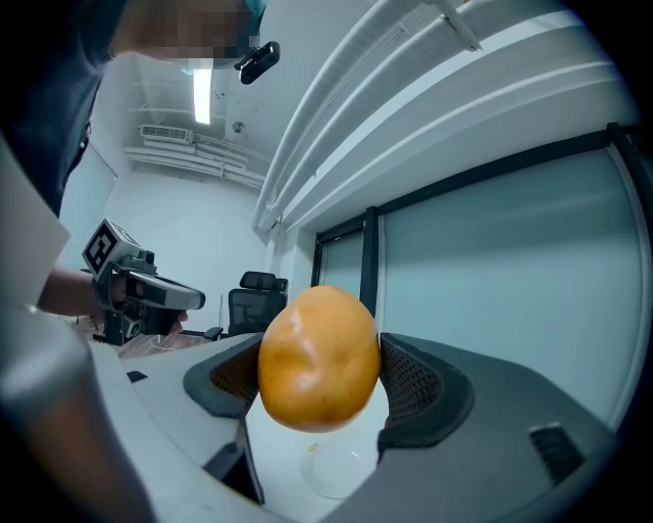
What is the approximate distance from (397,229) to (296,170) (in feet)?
3.10

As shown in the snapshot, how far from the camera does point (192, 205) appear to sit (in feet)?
6.80

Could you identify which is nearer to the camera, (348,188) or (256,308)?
(348,188)

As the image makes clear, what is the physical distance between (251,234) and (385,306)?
2491 mm

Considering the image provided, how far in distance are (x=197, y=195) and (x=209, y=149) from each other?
813 millimetres

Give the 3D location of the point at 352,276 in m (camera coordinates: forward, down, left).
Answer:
(1.427, 0.178, -0.241)

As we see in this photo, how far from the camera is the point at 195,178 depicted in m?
2.10

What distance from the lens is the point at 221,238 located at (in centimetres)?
232.4

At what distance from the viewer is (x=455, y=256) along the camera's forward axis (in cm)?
69.9

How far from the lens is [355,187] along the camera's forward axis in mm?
1028

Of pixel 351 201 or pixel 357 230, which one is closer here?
pixel 351 201

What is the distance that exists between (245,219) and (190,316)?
1902mm

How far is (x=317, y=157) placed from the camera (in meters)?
0.99

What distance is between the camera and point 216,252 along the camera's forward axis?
225.7cm

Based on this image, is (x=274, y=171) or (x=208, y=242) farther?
(x=208, y=242)

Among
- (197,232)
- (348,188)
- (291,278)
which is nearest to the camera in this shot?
(348,188)

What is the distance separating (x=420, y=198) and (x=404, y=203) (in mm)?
127

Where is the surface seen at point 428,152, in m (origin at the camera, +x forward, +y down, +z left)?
(0.585, -0.508, -0.492)

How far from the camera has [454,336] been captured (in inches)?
24.27

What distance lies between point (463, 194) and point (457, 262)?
396mm

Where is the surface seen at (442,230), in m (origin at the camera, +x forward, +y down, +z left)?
(0.785, -0.160, -0.685)

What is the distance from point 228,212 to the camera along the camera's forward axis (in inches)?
95.11

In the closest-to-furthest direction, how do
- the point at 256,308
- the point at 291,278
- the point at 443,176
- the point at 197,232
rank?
the point at 443,176, the point at 256,308, the point at 291,278, the point at 197,232
